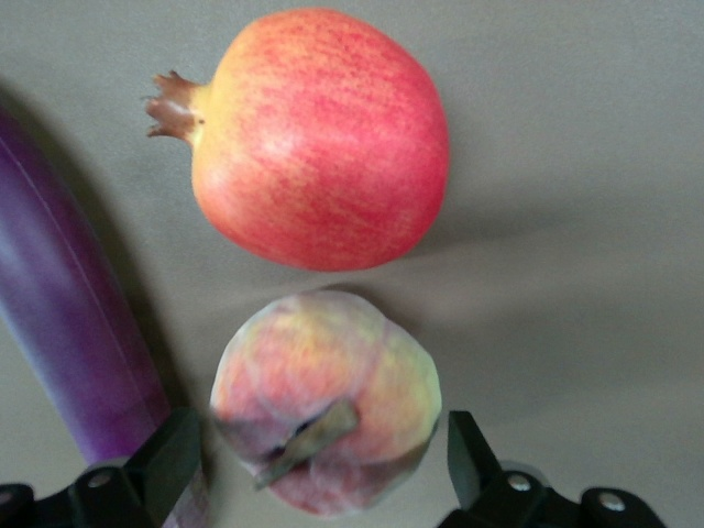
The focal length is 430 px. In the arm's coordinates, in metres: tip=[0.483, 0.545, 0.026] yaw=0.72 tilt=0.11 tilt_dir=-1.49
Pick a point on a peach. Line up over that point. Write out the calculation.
Peach: at (326, 417)
Where the gripper would land: (326, 420)
Offset right in the picture ≈ 0.004 m
Offset up in the picture ≈ 0.019 m
Picture right, in the arm's axes = (cos(yaw), sin(yaw)) = (cos(0.72), sin(0.72)) = (0.752, 0.659)
Picture up, in the arm's axes = (-sin(yaw), cos(yaw)) = (-0.659, 0.752)
Move = offset right × picture right + offset up × picture up = 0.004 × (0.752, 0.659) + 0.019 × (-0.659, 0.752) = (-0.010, 0.017) m
Target = tip + move = (0.483, 0.545) + (-0.010, 0.017) = (0.473, 0.562) m
Length of the move = √((-0.010)² + 0.017²) = 0.01972 m
Lined up before the move (within 0.02 m)? 0.01972 < 0.02, so yes
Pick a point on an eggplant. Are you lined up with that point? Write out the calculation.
Eggplant: at (66, 319)
Where the gripper would land: (326, 420)
Offset right in the picture ≈ -0.096 m
Offset up in the picture ≈ 0.041 m
Picture right, in the arm's axes = (cos(yaw), sin(yaw)) = (cos(0.72), sin(0.72)) = (0.752, 0.659)
Picture up, in the arm's axes = (-sin(yaw), cos(yaw)) = (-0.659, 0.752)
Move = offset right × picture right + offset up × picture up = -0.096 × (0.752, 0.659) + 0.041 × (-0.659, 0.752) = (-0.099, -0.032) m
Target = tip + move = (0.483, 0.545) + (-0.099, -0.032) = (0.384, 0.513) m
Length of the move = √((-0.099)² + (-0.032)²) = 0.104 m
Lined up (within 0.02 m)? 0.104 ≥ 0.02, so no
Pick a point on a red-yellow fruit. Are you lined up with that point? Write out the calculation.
Red-yellow fruit: at (319, 139)
Where the gripper would land: (326, 420)
Offset right in the picture ≈ 0.005 m
Offset up in the picture ≈ 0.100 m
Picture right, in the arm's axes = (cos(yaw), sin(yaw)) = (cos(0.72), sin(0.72)) = (0.752, 0.659)
Picture up, in the arm's axes = (-sin(yaw), cos(yaw)) = (-0.659, 0.752)
Move = offset right × picture right + offset up × picture up = 0.005 × (0.752, 0.659) + 0.100 × (-0.659, 0.752) = (-0.062, 0.078) m
Target = tip + move = (0.483, 0.545) + (-0.062, 0.078) = (0.421, 0.623) m
Length of the move = √((-0.062)² + 0.078²) = 0.100 m
Lined up (within 0.02 m)? 0.100 ≥ 0.02, so no
